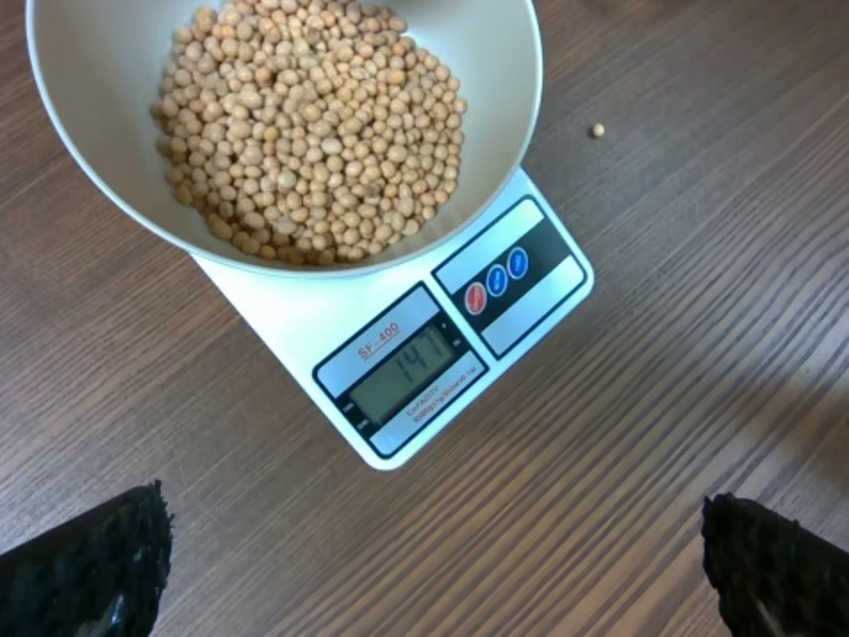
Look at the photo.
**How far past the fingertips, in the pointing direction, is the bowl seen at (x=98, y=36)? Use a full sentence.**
Moving straight along its axis, the tool tip reaches the level of the bowl seen at (x=98, y=36) after 0.153 m.

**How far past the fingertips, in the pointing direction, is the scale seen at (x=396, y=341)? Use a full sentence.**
Moving straight along its axis, the tool tip reaches the level of the scale seen at (x=396, y=341) after 0.168 m.

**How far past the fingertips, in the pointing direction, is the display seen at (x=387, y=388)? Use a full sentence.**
Moving straight along its axis, the tool tip reaches the level of the display seen at (x=387, y=388) after 0.158 m.

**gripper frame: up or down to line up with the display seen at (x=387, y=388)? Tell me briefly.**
It's down.

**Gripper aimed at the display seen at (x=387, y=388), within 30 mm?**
no

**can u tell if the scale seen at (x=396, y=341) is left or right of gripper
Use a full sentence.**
The lateral correction needed for the scale seen at (x=396, y=341) is to the left.

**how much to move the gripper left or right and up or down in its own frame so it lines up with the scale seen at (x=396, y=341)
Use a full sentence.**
Move the gripper 0.025 m to the left and 0.058 m down.

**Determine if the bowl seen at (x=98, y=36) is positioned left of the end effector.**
yes

